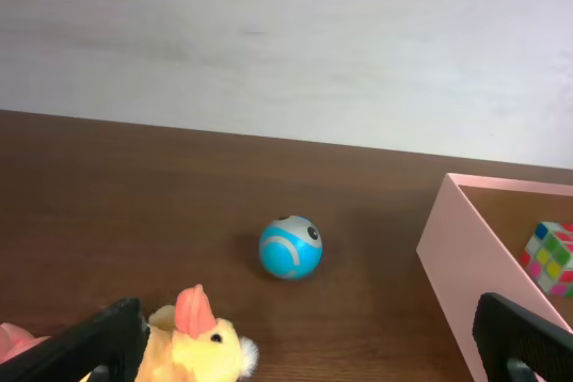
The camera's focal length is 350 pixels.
teleop check: sideways distance from claw to the multicoloured cube?
A. right: 10.0 inches
B. left: 10.0 inches
A.
How far would the fingers have to move in a straight line to touch the blue-striped ball?
A. 11.6 inches
B. 5.6 inches
C. 16.7 inches
D. 8.0 inches
D.
How deep is the multicoloured cube relative to the fingertips, in the gripper's pointing direction?
A. 3.9 inches
B. 7.9 inches
B.
